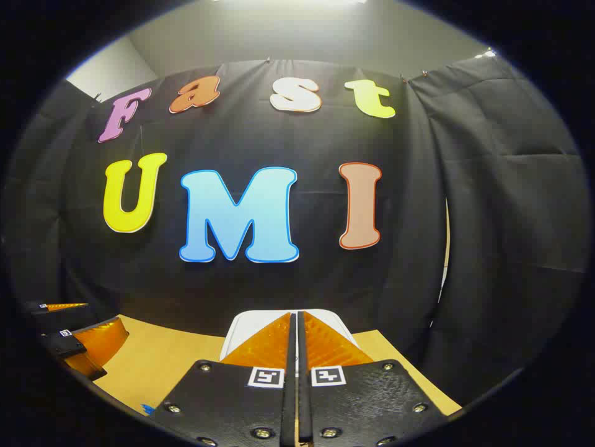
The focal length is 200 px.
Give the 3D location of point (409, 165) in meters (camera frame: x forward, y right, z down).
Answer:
(0.630, 0.420, -0.249)

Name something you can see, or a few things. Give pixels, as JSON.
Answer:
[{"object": "bin", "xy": [243, 328]}]

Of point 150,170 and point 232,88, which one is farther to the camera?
point 232,88

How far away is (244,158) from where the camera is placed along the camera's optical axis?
0.56 metres

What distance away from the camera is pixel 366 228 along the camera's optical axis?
0.60 m

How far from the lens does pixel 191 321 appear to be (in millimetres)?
542

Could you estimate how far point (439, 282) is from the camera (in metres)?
0.56

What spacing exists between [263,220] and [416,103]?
91.7cm

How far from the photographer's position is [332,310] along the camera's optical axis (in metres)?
0.60

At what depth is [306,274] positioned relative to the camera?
1.892 ft

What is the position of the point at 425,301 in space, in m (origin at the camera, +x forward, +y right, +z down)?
(0.586, 0.493, 0.332)

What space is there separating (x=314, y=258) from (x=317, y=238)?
7.0 centimetres

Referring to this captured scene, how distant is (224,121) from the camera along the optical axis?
56.7 cm

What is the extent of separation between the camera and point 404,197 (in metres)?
0.63

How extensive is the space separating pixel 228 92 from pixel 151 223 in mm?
617

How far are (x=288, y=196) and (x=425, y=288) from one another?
620 millimetres
